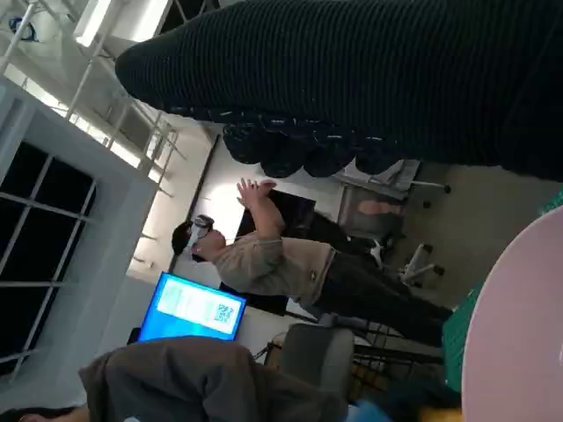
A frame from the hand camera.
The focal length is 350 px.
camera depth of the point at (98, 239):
131 in.
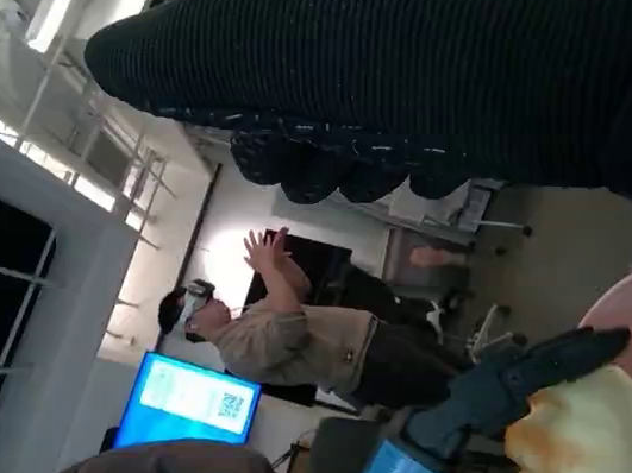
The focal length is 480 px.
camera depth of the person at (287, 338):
51 in.
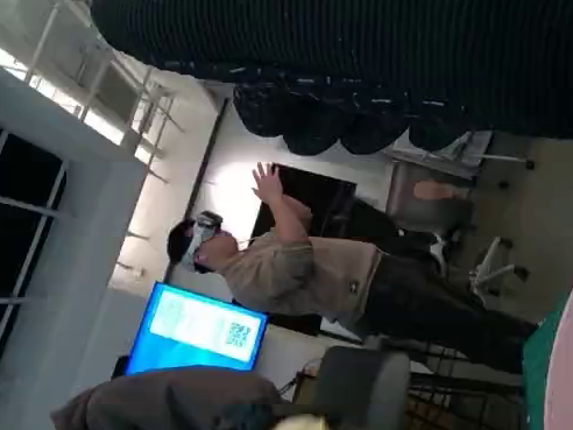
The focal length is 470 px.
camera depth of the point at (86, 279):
136 in.
